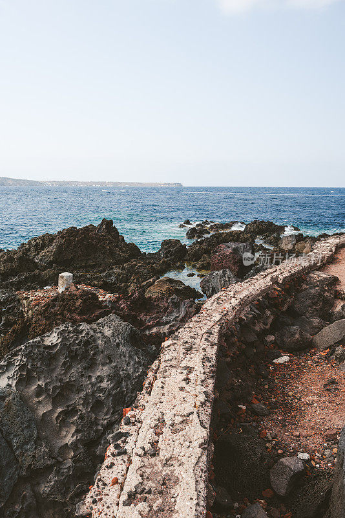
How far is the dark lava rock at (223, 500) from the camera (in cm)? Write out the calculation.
Endpoints: (223, 487), (223, 510)
Physical size ≈ 22.1 cm
Size in the image = 510 - 487 = 23 px
Focal length ≈ 320 px
Depth = focal length · physical size / size in the image = 320 · 22.1 / 23 = 307.5 cm
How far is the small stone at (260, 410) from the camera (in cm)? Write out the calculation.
Endpoints: (252, 403), (266, 415)
Physical size ≈ 25.5 cm
Size in the image = √((266 - 252)² + (415 - 403)²) = 18 px
Depth = focal length · physical size / size in the image = 320 · 25.5 / 18 = 453.3 cm
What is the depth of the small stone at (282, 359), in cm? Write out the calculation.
Endpoints: (273, 362), (289, 356)
Physical size ≈ 30.7 cm
Size in the image = √((289 - 273)² + (362 - 356)²) = 17 px
Depth = focal length · physical size / size in the image = 320 · 30.7 / 17 = 577.9 cm
